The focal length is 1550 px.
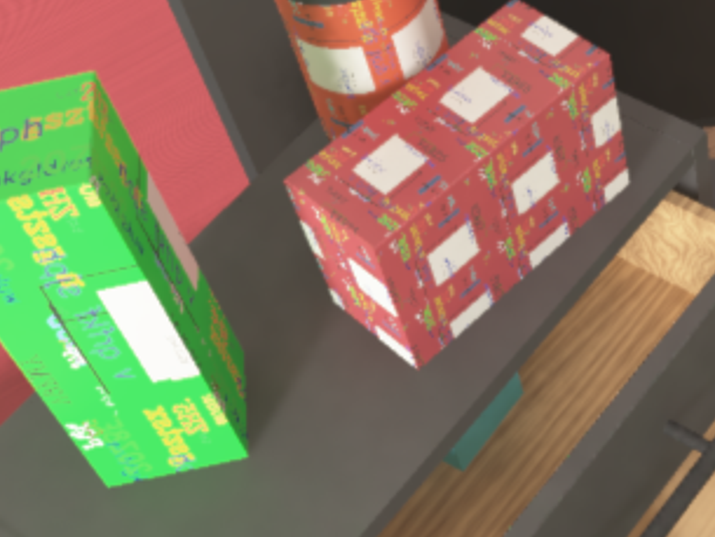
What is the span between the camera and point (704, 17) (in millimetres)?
1036

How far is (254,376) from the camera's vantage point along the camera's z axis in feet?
2.640

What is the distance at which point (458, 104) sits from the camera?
0.749 metres

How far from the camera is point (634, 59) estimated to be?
3.510 feet

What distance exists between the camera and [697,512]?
37.45 inches

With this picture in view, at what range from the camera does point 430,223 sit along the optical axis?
0.724 m
